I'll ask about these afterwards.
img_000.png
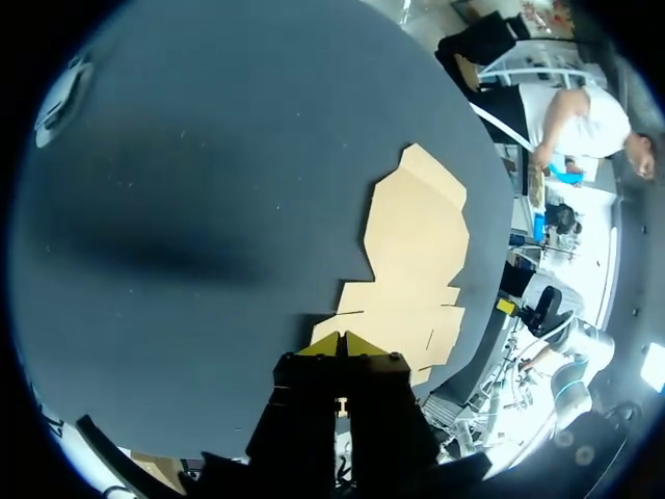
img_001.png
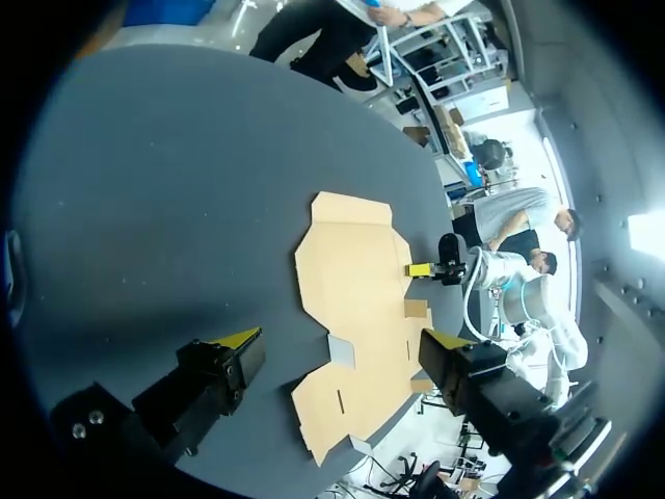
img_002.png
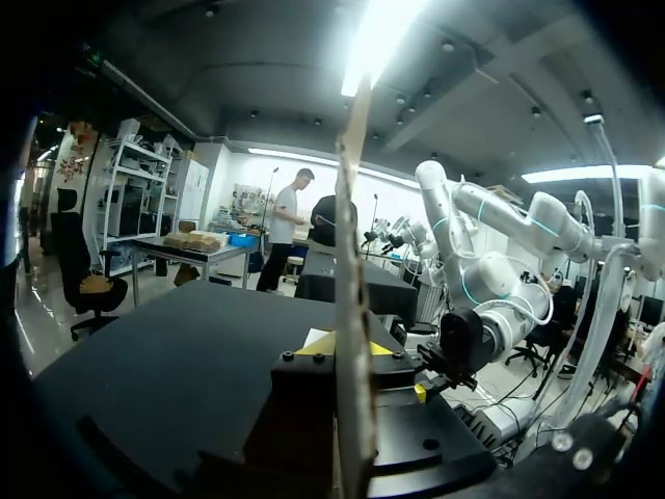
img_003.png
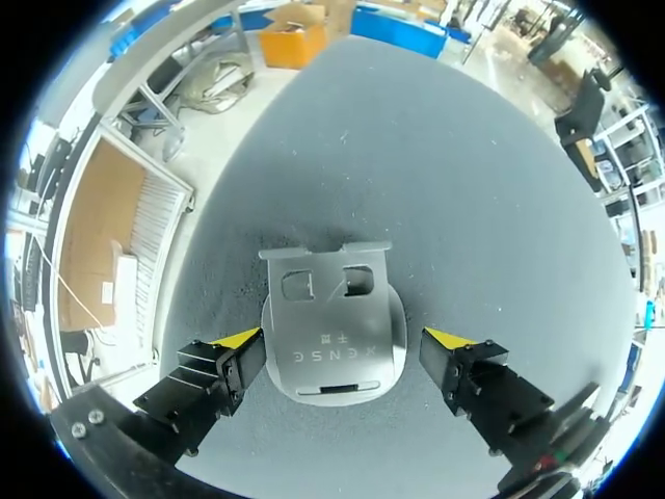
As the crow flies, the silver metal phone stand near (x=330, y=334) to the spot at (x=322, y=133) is 13.0 cm.
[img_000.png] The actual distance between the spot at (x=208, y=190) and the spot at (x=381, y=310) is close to 23.6 cm.
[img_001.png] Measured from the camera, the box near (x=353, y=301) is 30.6 cm away.
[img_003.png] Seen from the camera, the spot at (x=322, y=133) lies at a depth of 13.7 cm.
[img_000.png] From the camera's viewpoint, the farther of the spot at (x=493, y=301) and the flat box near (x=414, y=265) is the spot at (x=493, y=301).
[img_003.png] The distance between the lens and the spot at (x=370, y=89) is 14.6 cm.
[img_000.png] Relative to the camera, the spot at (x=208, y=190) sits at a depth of 13.9 cm.
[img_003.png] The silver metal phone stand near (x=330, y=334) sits 10.2 cm from the camera.
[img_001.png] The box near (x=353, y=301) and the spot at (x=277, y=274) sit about 12.4 cm from each other.
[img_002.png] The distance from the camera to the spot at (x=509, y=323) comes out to 28.8 cm.
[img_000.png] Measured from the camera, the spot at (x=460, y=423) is 126.6 cm away.
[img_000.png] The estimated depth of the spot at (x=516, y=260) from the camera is 299.2 cm.
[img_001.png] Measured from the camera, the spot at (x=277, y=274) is 22.8 cm away.
